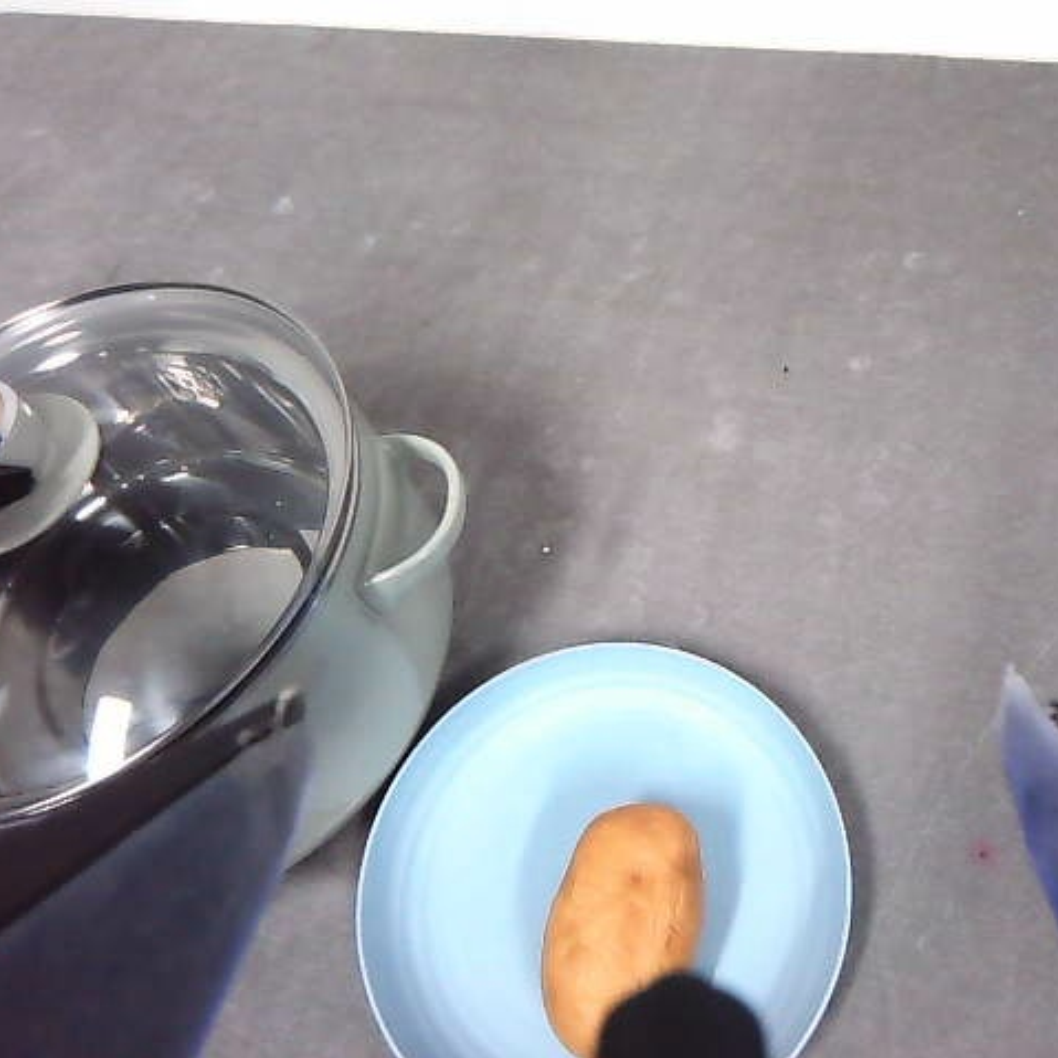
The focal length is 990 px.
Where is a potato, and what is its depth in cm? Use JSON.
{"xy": [626, 917], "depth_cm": 36.0}
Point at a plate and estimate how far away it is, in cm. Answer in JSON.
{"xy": [586, 729], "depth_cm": 45.0}
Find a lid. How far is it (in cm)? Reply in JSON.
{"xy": [113, 601], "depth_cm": 49.9}
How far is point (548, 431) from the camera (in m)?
0.552
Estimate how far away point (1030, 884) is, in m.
0.403
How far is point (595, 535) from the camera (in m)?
0.514
